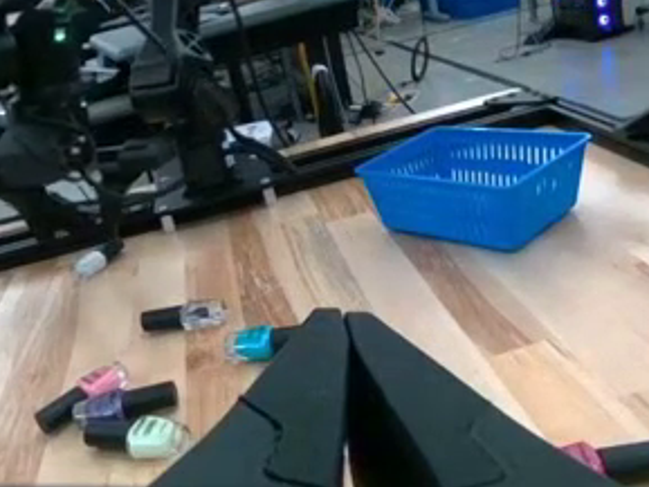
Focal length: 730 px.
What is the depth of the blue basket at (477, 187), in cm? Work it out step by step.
True span ≈ 15.9 cm
Edge pixels: (364, 182), (575, 193)
Span in the image = sqrt((575 - 364)^2 + (193 - 182)^2) = 211 px
Depth = focal length * true span / span in the image = 730 * 15.9 / 211 = 55.0 cm
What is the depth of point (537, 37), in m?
4.938
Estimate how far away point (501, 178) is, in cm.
61.0
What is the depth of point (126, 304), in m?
0.598
